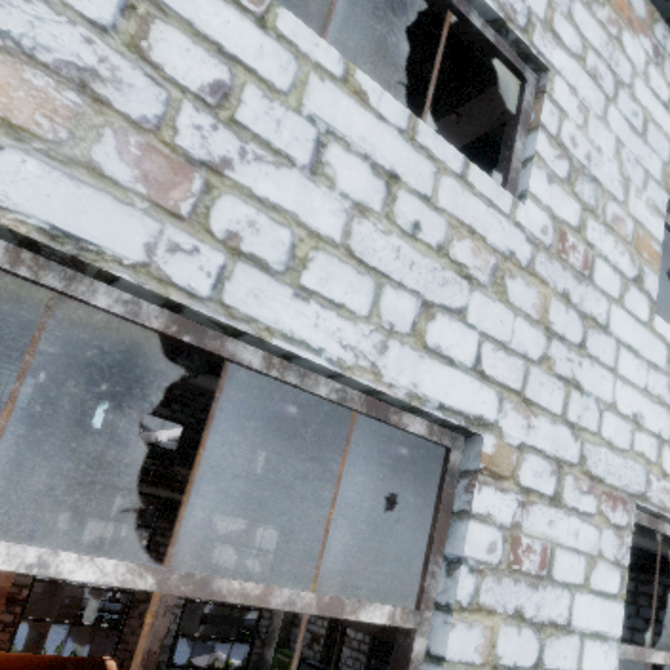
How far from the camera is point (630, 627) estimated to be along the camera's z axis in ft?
36.5

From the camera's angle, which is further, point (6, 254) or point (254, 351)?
point (254, 351)

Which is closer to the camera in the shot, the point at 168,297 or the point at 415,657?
the point at 168,297

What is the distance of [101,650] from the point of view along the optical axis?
2855 cm

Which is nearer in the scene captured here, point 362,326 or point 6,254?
point 6,254

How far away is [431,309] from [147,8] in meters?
1.72

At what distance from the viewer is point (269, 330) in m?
2.64

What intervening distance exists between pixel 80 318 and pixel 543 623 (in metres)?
2.94

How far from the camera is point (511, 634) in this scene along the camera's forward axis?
10.2ft

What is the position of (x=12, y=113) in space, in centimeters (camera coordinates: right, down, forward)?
(-104, -71, 228)

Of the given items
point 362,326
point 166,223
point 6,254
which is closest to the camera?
point 6,254

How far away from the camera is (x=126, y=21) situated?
2.56 meters

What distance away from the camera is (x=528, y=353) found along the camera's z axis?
11.6 ft

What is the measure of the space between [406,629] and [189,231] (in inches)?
86.1

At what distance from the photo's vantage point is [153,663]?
60.3ft

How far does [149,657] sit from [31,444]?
23.7ft

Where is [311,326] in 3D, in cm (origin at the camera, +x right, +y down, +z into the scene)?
(-9, -3, 276)

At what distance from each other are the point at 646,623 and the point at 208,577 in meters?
11.8

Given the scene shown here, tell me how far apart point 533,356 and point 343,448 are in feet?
64.1

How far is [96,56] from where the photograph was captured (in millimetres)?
2466

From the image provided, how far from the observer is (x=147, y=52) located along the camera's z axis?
101 inches

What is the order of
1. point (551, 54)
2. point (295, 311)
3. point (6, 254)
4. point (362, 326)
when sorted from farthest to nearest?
point (551, 54), point (362, 326), point (295, 311), point (6, 254)

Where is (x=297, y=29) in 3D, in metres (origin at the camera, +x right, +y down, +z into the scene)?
(-0.14, -1.37, 3.00)
